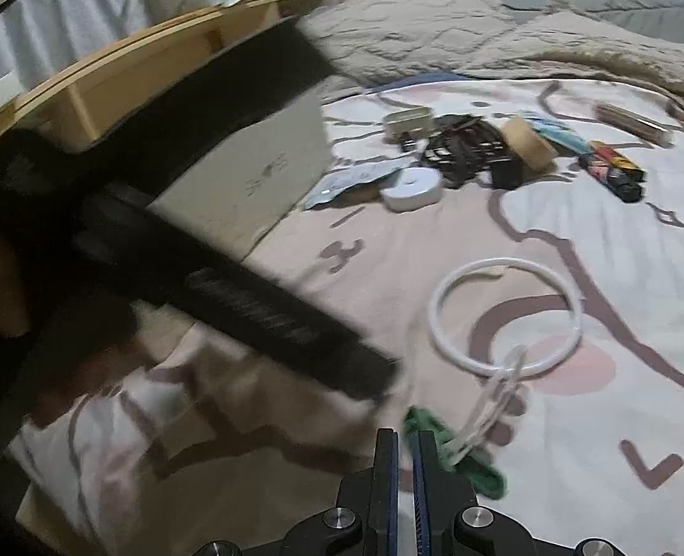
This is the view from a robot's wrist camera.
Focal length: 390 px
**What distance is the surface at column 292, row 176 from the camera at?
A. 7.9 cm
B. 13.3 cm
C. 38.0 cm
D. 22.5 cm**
C

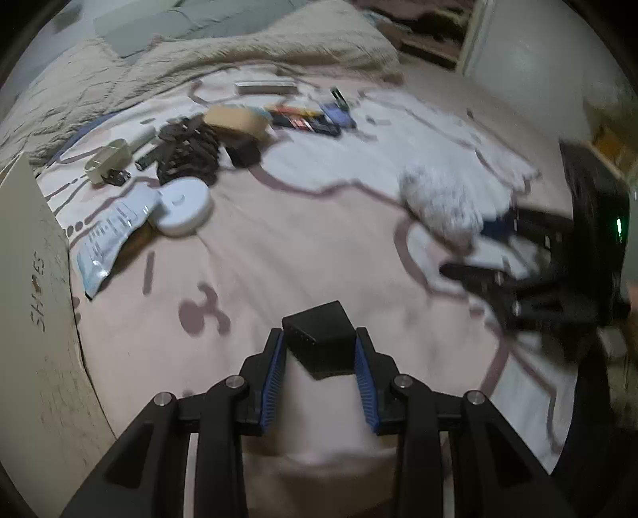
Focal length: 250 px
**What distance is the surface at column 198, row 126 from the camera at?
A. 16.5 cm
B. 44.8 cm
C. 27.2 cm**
A

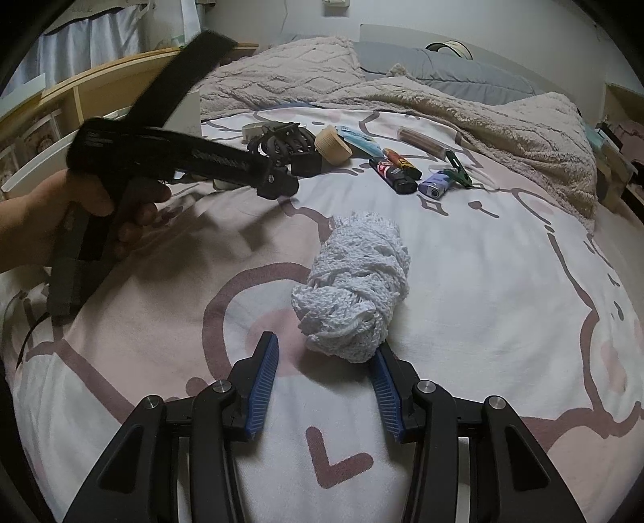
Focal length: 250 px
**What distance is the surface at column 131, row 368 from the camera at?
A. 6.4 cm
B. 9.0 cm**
B

